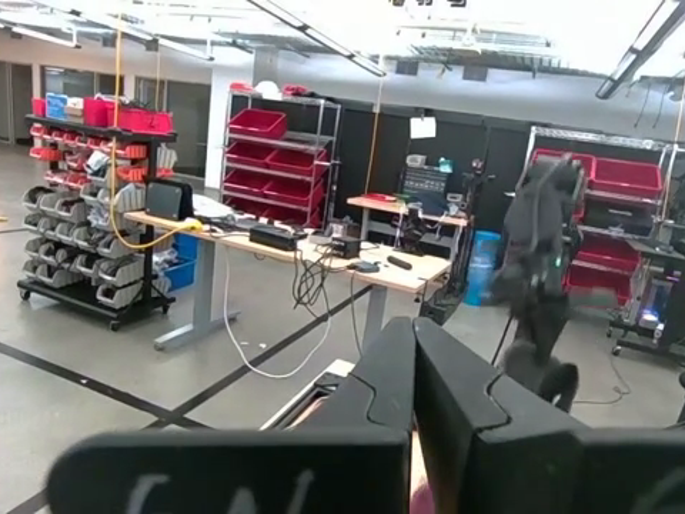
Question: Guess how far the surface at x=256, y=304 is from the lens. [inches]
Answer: Somewhere near 150.5 inches.

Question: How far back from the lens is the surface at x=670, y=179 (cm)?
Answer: 414.2 centimeters, roughly.

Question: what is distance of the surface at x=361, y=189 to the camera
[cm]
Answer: 551.5 centimeters or so.

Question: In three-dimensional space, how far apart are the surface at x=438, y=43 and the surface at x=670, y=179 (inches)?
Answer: Around 102.7 inches.

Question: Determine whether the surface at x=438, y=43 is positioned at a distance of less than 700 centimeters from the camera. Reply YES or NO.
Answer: YES

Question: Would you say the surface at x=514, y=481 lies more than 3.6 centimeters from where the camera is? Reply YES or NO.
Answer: YES

